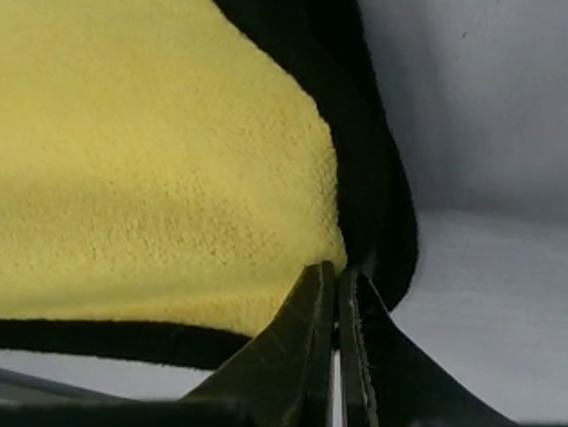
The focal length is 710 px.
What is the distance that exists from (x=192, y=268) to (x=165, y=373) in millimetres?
101

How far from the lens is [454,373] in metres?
0.19

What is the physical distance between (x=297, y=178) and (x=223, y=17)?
36 millimetres

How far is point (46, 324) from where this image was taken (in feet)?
0.73

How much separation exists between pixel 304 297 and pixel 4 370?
25.3 centimetres

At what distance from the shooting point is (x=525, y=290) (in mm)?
164

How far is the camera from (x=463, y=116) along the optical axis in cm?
14.3

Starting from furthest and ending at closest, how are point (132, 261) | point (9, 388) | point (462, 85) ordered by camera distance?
point (9, 388) → point (132, 261) → point (462, 85)

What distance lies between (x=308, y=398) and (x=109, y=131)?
0.12 m

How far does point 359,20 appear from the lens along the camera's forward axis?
13.8 centimetres

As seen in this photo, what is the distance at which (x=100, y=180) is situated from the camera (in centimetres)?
18.7

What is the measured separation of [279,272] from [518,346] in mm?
65

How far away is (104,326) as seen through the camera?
0.21 metres

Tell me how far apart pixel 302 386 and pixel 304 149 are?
0.07 meters

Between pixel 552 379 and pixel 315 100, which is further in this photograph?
pixel 552 379

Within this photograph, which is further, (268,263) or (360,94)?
(268,263)

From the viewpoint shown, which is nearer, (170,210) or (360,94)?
(360,94)

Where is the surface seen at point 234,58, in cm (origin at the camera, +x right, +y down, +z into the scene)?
(-1.0, -3.3, 15.3)

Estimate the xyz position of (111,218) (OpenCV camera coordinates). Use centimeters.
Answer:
(-4.5, 0.1, 18.9)

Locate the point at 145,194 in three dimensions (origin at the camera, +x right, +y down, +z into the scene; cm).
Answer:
(-3.4, -0.5, 18.1)

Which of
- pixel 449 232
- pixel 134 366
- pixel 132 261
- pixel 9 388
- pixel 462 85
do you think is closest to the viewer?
pixel 462 85

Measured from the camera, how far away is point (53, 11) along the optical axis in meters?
0.17

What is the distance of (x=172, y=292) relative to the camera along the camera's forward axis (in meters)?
0.19
